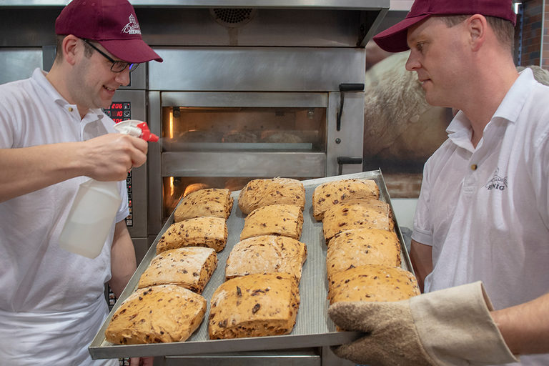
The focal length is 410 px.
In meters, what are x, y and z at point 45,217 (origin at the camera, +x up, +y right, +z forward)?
(-0.12, -0.81, 1.45)

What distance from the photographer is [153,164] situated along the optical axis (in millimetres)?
2760

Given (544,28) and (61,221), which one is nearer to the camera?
(61,221)

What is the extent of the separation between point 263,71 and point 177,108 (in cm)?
64

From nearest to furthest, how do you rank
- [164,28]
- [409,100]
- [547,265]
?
[547,265]
[164,28]
[409,100]

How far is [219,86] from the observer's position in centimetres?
274

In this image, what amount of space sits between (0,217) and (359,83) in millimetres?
2182

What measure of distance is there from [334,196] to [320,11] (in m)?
1.42

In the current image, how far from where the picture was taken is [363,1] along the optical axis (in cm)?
235

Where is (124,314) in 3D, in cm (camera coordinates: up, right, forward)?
(-40, -46, 125)

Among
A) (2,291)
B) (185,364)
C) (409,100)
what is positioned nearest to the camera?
(2,291)

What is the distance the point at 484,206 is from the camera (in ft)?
3.96

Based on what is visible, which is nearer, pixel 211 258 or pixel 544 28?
pixel 211 258

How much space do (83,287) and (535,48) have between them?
11.7 ft

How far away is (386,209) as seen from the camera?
1743 mm

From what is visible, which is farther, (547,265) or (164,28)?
(164,28)

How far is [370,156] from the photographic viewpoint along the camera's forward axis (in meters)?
3.54

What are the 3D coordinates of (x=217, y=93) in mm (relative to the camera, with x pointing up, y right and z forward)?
(605, -383, 2754)

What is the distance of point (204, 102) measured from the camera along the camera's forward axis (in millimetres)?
2742

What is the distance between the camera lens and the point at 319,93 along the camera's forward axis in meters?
2.78

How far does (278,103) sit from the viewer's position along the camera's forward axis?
9.03 ft

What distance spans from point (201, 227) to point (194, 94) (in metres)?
1.28

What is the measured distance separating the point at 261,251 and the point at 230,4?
1.55 meters
